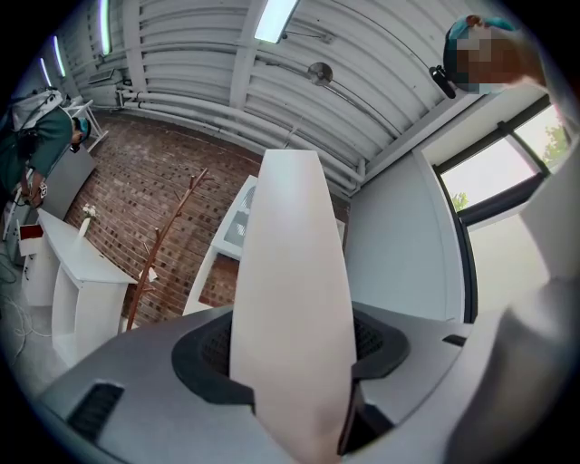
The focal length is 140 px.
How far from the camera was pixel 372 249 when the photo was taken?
1262 mm

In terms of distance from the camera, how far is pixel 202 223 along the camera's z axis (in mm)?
1125

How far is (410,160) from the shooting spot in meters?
1.097

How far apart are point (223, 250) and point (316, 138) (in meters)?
1.670

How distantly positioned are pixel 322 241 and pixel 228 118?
199.3 cm

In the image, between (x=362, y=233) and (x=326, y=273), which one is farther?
(x=362, y=233)

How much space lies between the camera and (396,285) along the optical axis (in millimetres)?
882

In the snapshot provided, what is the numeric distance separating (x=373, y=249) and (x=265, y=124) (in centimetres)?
168.2

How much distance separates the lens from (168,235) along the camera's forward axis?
97.3cm

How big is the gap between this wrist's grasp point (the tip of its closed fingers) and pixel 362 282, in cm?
137.0

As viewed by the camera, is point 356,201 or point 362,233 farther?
point 356,201

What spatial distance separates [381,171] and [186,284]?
2.431 metres

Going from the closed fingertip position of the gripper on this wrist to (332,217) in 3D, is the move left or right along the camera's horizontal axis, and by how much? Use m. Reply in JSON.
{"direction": "right", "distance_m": 0.019}

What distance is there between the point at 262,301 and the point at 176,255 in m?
1.337

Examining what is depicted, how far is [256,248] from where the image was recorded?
7.7cm

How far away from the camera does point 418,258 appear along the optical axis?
79.6 cm

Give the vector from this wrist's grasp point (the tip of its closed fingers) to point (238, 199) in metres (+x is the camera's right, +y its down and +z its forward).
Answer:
(-0.408, -0.301, 0.874)

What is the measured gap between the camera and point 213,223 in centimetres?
116.3

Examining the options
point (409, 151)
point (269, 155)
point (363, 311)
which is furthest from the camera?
point (409, 151)

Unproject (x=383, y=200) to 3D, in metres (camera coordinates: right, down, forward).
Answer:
(1.015, -0.351, 1.330)

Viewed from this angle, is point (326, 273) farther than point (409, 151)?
No

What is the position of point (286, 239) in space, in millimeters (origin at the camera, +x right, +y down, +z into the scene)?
(-3, 4, 80)

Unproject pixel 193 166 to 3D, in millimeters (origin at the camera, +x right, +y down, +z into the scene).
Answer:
(-1075, -726, 1227)

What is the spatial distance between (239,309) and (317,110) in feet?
6.146

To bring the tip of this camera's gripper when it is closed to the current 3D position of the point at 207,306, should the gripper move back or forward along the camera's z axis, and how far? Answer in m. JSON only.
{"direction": "forward", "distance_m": 0.772}

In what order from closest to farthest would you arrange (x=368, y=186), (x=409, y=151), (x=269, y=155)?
(x=269, y=155), (x=409, y=151), (x=368, y=186)

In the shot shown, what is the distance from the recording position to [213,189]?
124.8cm
